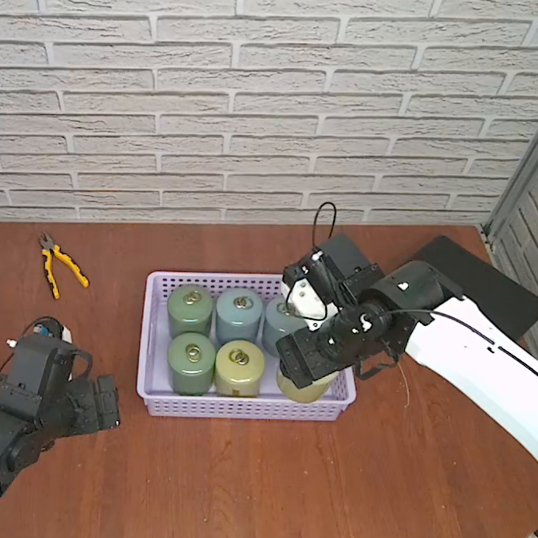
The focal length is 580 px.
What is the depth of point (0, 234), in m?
1.22
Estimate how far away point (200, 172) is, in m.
1.17
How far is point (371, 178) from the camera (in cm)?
118.2
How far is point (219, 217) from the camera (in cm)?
125.9
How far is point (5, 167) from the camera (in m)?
1.16
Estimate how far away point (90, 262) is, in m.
1.16
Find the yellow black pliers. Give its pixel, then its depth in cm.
(50, 249), 116.3 cm
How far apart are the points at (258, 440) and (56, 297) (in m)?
0.46
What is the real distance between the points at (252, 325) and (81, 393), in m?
0.37
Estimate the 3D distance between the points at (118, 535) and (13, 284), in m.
0.52
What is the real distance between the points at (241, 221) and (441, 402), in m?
0.54
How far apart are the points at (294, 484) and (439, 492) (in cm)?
22.2
